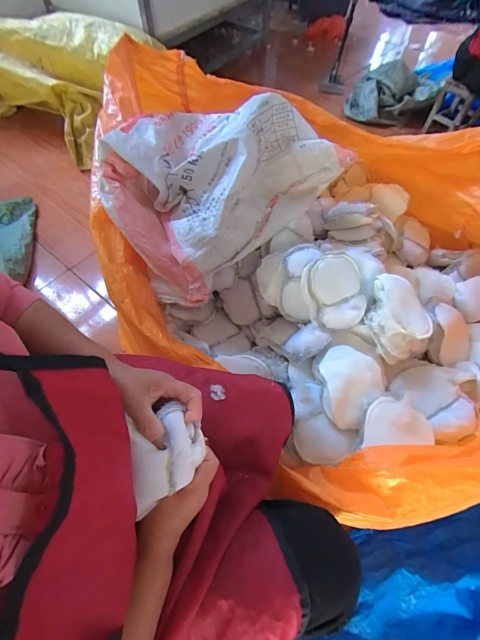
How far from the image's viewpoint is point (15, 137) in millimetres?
1377

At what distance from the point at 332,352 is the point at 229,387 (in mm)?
272

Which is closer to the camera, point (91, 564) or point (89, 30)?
point (91, 564)

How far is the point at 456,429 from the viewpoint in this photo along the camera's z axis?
0.63 meters

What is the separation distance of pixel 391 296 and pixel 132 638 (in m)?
0.69

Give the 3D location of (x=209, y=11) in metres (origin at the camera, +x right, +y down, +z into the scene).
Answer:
(-0.143, -1.448, 1.386)

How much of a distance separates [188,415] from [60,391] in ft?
0.51

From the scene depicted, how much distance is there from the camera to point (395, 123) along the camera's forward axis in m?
1.59

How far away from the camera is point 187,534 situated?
1.183 ft

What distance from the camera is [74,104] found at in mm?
1285

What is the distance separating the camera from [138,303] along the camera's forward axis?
0.67m

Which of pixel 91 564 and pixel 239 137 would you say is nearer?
pixel 91 564

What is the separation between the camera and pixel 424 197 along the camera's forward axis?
1017 millimetres

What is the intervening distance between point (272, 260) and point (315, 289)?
0.424 ft

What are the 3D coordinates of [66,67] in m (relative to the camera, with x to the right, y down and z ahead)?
(-0.719, -1.045, 1.222)

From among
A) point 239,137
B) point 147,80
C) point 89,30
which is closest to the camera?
point 239,137

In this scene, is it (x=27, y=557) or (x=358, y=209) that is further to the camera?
(x=358, y=209)

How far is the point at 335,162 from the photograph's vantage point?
728 millimetres

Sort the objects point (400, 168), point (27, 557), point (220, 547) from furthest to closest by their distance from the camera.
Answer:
1. point (400, 168)
2. point (220, 547)
3. point (27, 557)

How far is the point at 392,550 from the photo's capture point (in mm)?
677

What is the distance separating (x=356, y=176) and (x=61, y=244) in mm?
1175

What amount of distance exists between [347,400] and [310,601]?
1.052 feet

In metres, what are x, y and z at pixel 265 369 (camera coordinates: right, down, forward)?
(0.056, 0.112, 0.661)
